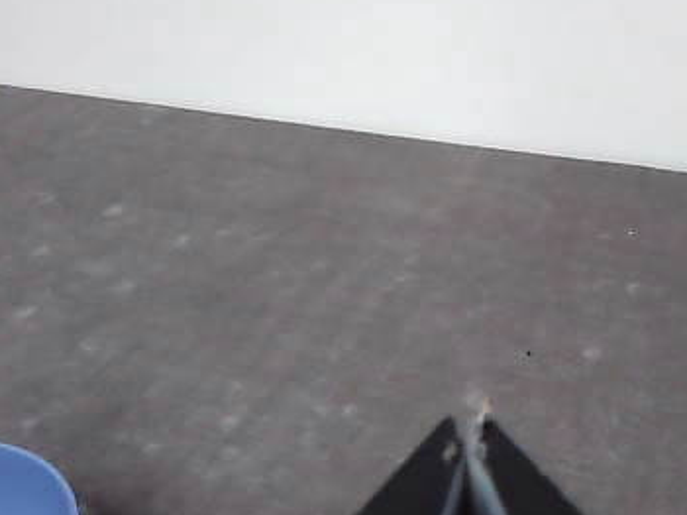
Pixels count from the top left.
Q: Please determine whether point <211, 350> is closer to the camera than point <638, 30>. Write 1 for yes and 0 for no.
A: 1
Q: Judging by depth only, is point <122, 413> nearer to the viewer than point <267, 183>? Write 1 for yes and 0 for no.
A: 1
Q: What is the depth value of point <120, 262>?
A: 685 mm
Q: How far into the scene is point <189, 26>, counting from the camera?
A: 876 mm
Q: Camera distance of point <238, 380>?
A: 562 mm
